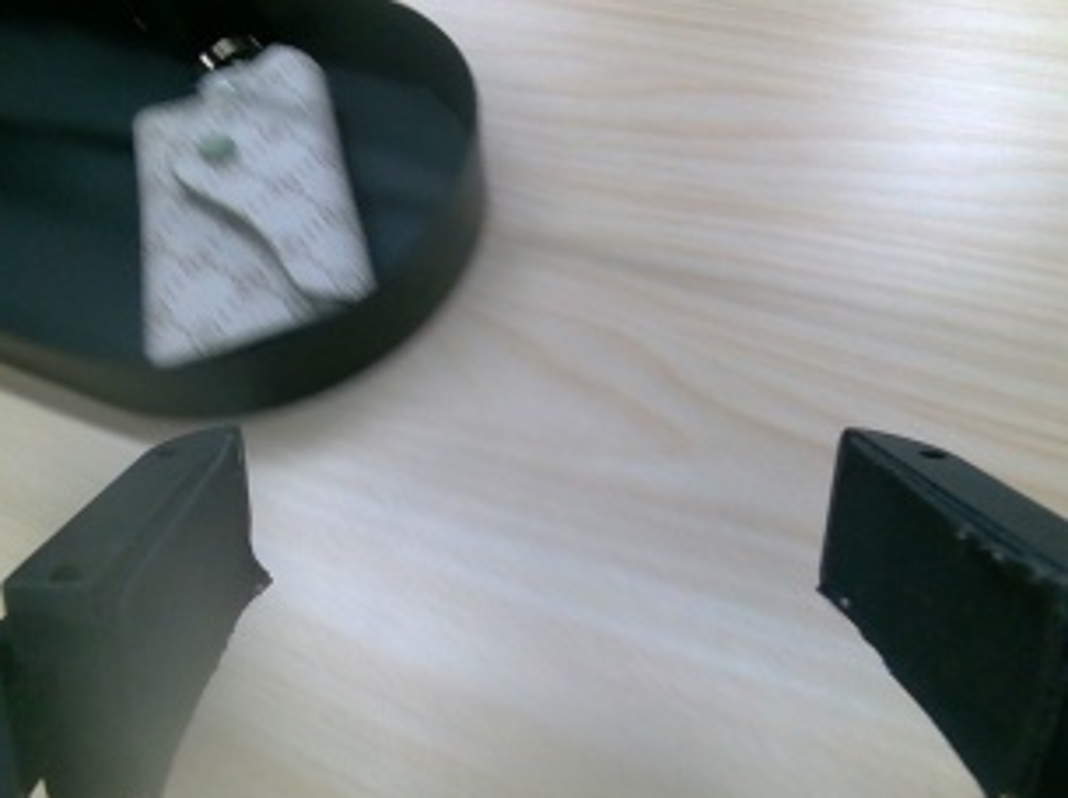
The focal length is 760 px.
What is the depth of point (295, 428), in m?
0.203
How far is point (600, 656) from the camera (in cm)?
16.6
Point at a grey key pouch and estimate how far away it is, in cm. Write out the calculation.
Location: (246, 201)
Edges: (142, 226), (350, 175)
Size in pixels = sqrt((350 - 142)^2 + (226 - 175)^2) = 214 px
Physical size: about 6.2 cm
Depth = focal length * physical size / size in pixels = 760 * 6.2 / 214 = 22.0 cm
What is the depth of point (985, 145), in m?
0.225
